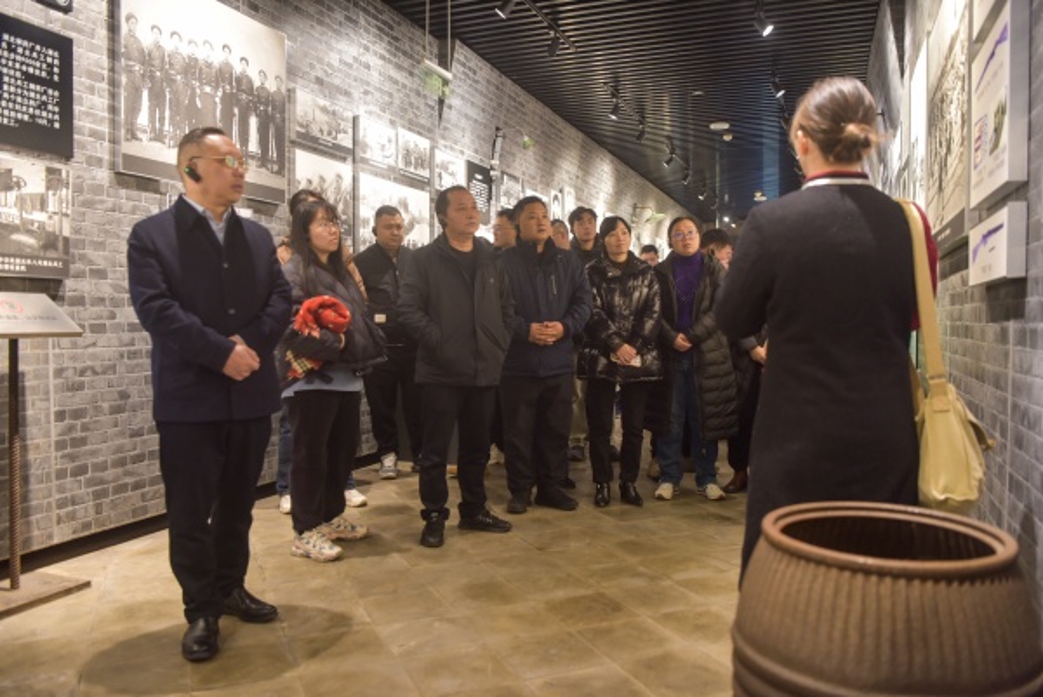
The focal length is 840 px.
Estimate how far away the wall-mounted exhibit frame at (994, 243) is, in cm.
213.8
